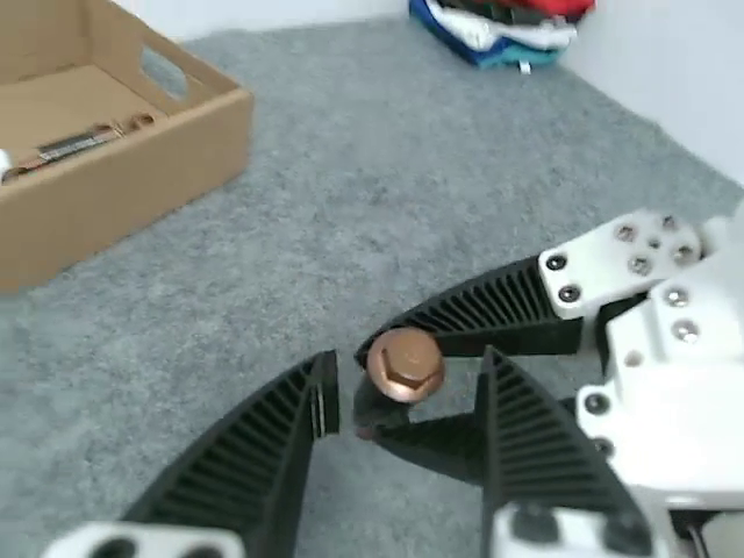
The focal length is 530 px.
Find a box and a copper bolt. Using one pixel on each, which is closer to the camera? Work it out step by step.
Box: pixel (161, 163), depth ≈ 27.3 cm
Copper bolt: pixel (403, 359), depth ≈ 12.2 cm
Depths: 12.2 < 27.3
Closer to the camera: copper bolt
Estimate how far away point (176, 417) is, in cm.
22.7
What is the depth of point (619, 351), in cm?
12.3
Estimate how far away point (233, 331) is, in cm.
25.7
